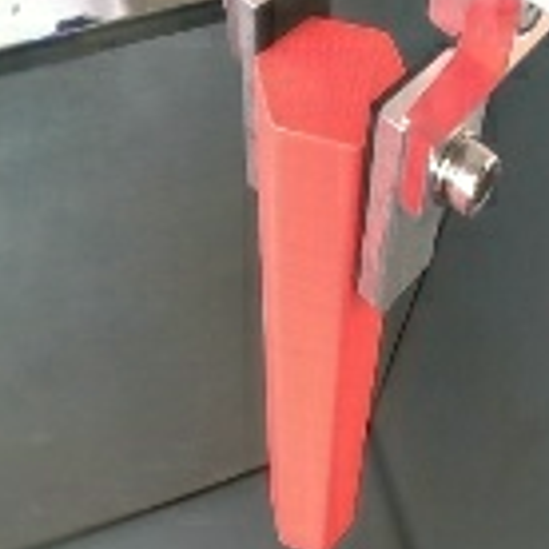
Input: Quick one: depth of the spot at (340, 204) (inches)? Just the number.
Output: 5.0
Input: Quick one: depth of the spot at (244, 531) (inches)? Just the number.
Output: 15.0
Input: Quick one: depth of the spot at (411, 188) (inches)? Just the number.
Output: 4.5
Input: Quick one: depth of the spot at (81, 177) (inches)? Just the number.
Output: 14.4
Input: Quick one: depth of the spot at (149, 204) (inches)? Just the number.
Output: 14.7
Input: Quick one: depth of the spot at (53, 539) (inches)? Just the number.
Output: 14.9
